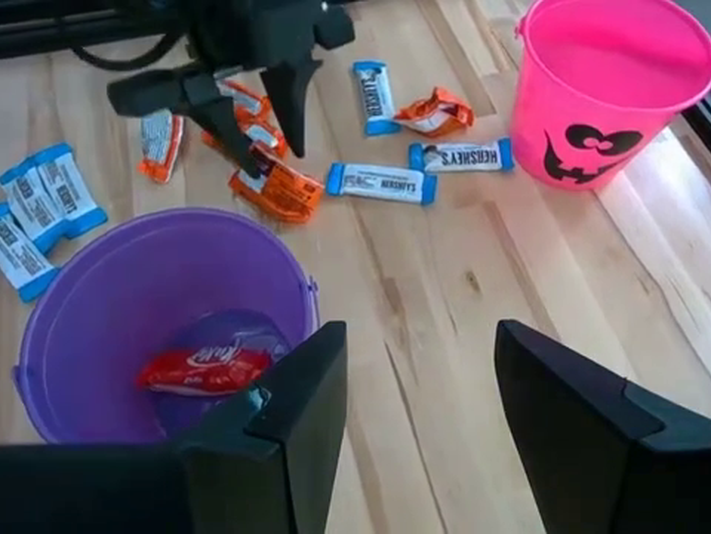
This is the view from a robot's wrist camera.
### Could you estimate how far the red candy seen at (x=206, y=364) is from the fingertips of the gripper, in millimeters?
265 mm

